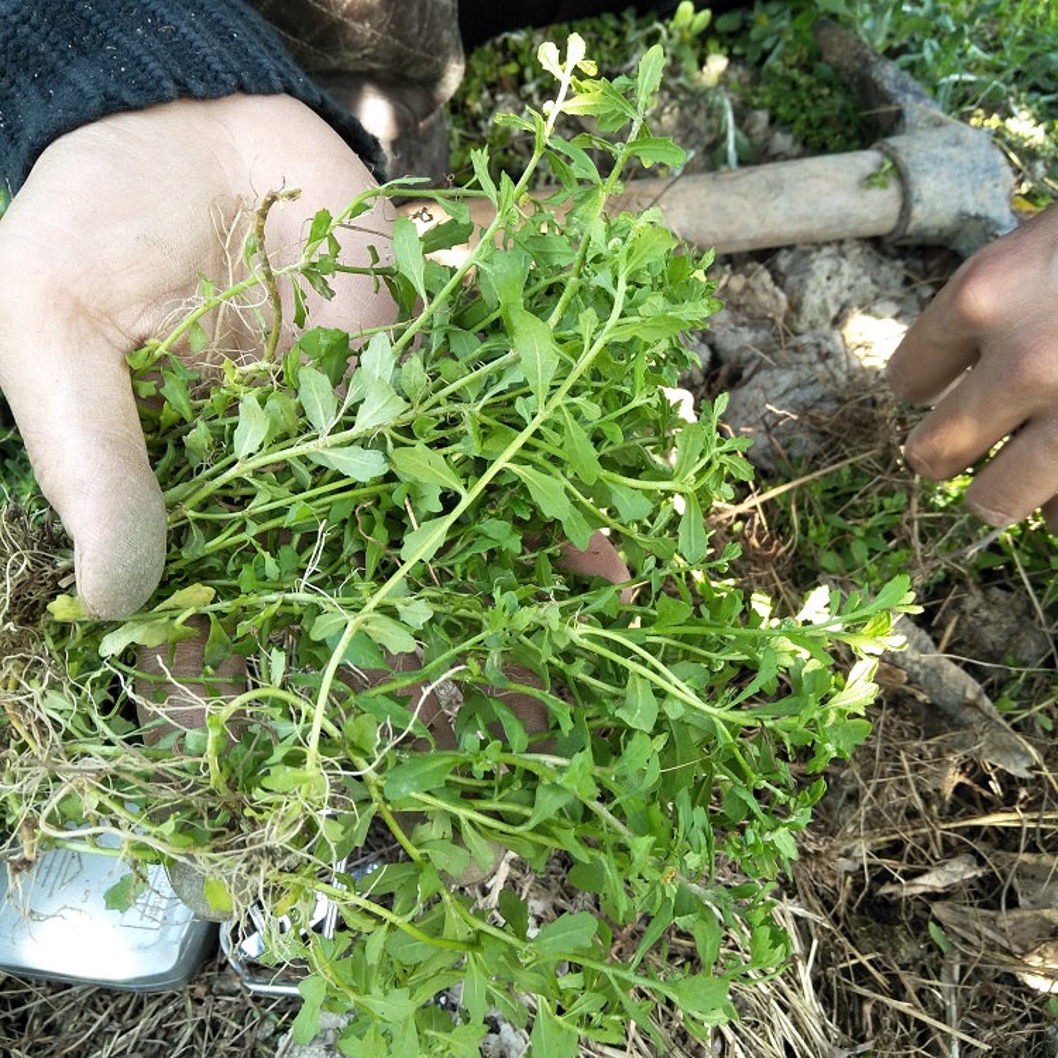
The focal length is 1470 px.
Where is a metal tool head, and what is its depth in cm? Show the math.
Pixel: (928, 151)
Edge pixels: (827, 19), (993, 239)
Size in the image = sqrt((993 - 827)^2 + (239 - 19)^2) = 276 px
Physical size ≈ 14.8 cm
Distance = focal length * physical size / size in the image = 1470 * 14.8 / 276 = 78.8 cm
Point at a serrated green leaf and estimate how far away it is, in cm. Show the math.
Pixel: (533, 350)
Edge pixels: (521, 308), (546, 397)
Size in the image = sqrt((546 - 521)^2 + (397 - 308)^2) = 92 px
Physical size ≈ 2.9 cm
Distance = focal length * physical size / size in the image = 1470 * 2.9 / 92 = 46.3 cm
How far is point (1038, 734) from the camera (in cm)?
68.1
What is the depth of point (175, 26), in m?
0.606
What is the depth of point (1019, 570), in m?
0.708
